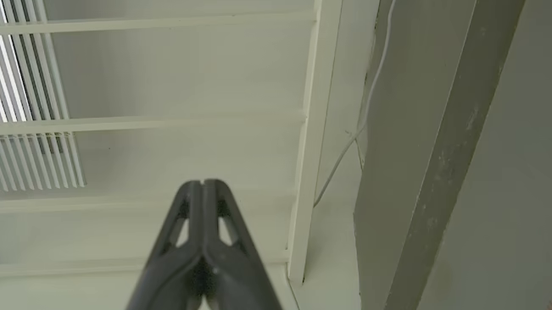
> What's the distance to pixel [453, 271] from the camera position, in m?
0.869 metres from the camera.
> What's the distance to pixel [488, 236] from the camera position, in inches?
I'd say 30.3 inches.
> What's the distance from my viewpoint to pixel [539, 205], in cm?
It's about 66.2 centimetres away.
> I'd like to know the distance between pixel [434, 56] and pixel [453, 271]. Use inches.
Roughly 16.1 inches.
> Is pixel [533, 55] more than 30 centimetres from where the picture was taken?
Yes.
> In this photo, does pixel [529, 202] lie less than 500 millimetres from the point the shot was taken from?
No.
